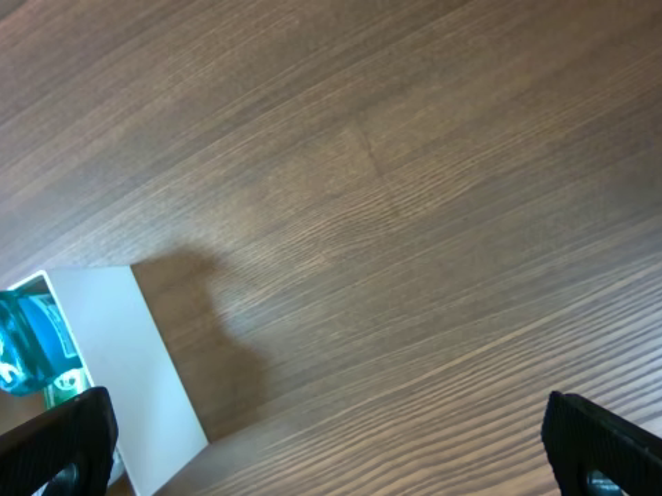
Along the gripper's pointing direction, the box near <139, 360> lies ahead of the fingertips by 0.229 meters.
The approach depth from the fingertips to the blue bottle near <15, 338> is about 0.174 meters.
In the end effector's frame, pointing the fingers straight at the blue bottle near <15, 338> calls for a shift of 0.221 meters to the left and 0.110 meters down.
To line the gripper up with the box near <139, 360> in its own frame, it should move 0.171 meters to the left and 0.172 meters down.
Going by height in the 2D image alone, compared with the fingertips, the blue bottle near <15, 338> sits higher.
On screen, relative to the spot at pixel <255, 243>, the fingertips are lower.
